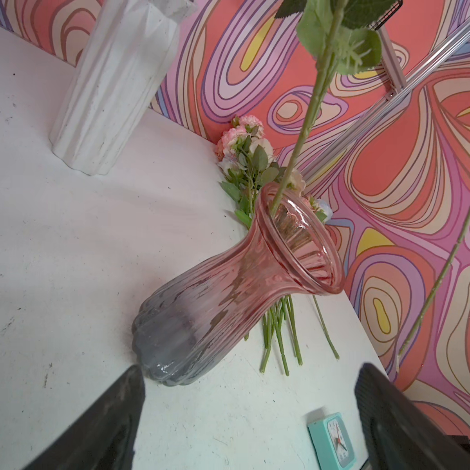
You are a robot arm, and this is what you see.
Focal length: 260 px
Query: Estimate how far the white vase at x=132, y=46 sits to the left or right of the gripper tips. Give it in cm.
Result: Around 11.8 cm left.
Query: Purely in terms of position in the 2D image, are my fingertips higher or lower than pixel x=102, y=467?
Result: In the 2D image, the fingertips appear higher than pixel x=102, y=467.
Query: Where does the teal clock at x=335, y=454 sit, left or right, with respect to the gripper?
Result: Right.
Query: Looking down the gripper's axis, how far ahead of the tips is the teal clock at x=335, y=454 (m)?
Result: It's 0.134 m.
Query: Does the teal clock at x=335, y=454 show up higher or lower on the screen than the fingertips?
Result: In the camera image, the teal clock at x=335, y=454 appears lower than the fingertips.
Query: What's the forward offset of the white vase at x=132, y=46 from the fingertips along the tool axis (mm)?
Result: Looks like 259 mm.
